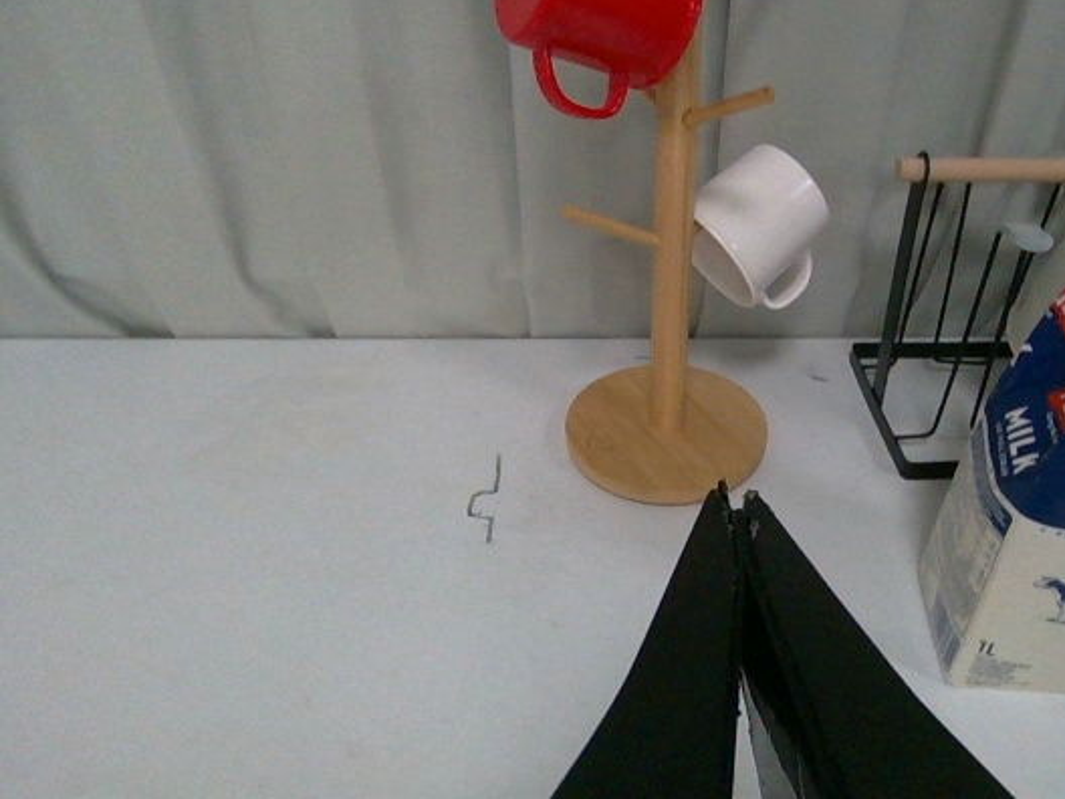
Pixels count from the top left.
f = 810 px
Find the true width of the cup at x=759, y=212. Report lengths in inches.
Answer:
approximately 3.3 inches
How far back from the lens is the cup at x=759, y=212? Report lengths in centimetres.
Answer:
approximately 43.7 centimetres
